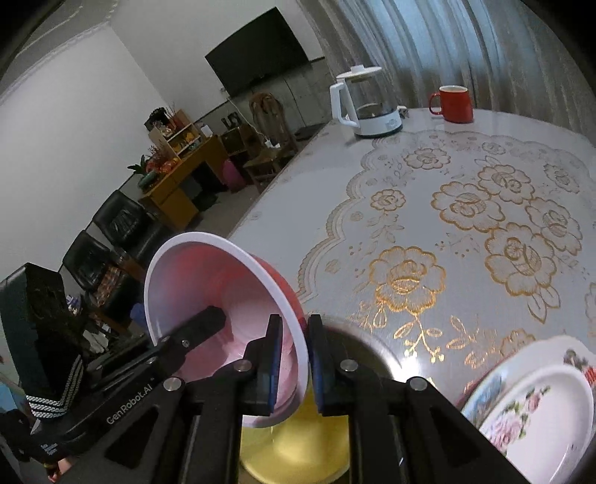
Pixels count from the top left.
Determine whether the surface at <390, 295> is positioned at a distance of less than 60 centimetres from the camera. Return a boolean.
True

Looking at this photo, is the surface at <120, 326> farther from the camera than the surface at <437, 305>? Return a boolean.
True

What's the depth of the surface at <289, 112> in this frame? No need to be exact. Don't use digits.
One hundred eighty-seven centimetres

At what distance from the camera does the surface at <281, 108> appear? No need to be exact. Don't use digits.
One hundred eighty-three centimetres

Which is more close to camera, the surface at <177, 207> or the surface at <363, 228>?
The surface at <363, 228>

Next, the distance between the surface at <363, 228> and the surface at <289, 112>. No need to be exact. Don't use digits.
Two hundred eight centimetres

If you stretched a string from the surface at <120, 326> straight to the surface at <390, 295>, how long would it be? No need to be exact. Don't use digits.
Two hundred sixty-four centimetres

